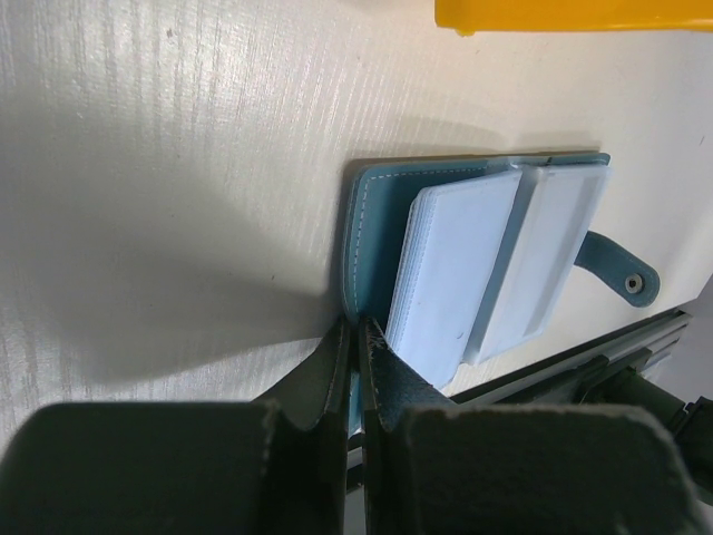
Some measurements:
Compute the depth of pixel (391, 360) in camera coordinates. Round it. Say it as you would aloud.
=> ten centimetres
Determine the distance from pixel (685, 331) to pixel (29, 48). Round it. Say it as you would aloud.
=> eighty-three centimetres
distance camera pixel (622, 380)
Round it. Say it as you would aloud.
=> forty-five centimetres
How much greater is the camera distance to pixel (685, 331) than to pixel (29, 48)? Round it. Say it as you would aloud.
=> sixty centimetres
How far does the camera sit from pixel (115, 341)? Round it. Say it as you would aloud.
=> ten centimetres
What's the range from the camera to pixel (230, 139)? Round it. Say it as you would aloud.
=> ten centimetres
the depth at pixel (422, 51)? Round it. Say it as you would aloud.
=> twelve centimetres
